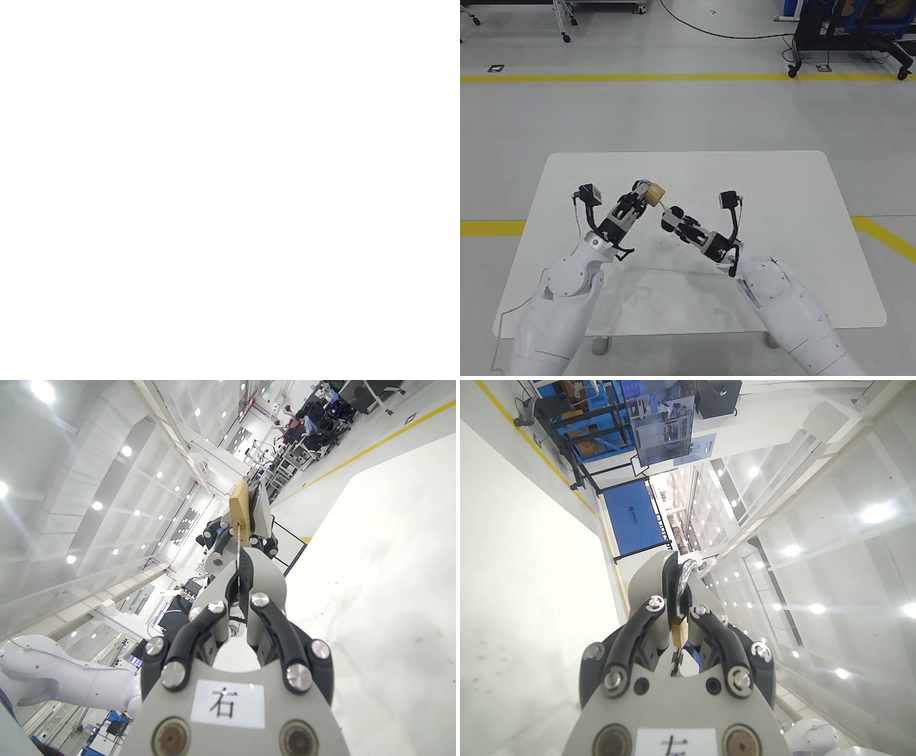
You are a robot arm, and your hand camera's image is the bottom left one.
What's the z-distance of point (360, 525) from the camera, in m? Round it.
0.4
What's the z-distance of point (163, 492) from the camera, in m? Round it.
5.2
What's the z-distance of point (237, 432) from the camera, in m? Round it.
5.9
What's the z-distance of point (152, 501) from the camera, in m? Round it.
5.0
What's the z-distance of point (400, 653) from the camera, in m? Round it.
0.2
What's the z-distance of point (44, 594) from the camera, in m? Round it.
3.3
how about the keyhole seen at (238, 524), is it farther than 0.07 m from the camera
yes
Could you check if point (221, 614) is closer to the camera than 0.066 m?
no
